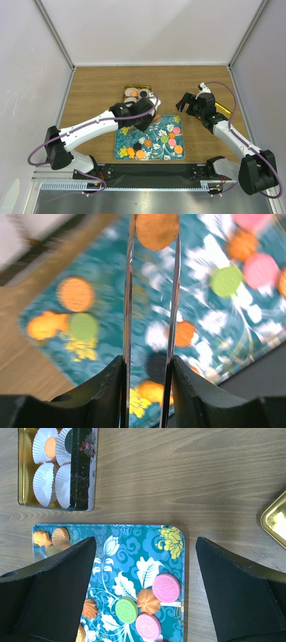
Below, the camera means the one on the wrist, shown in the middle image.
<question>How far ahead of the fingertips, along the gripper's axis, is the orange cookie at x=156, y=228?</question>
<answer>11.5 cm or so.</answer>
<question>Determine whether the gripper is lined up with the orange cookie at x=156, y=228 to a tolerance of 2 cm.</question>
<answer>No.</answer>
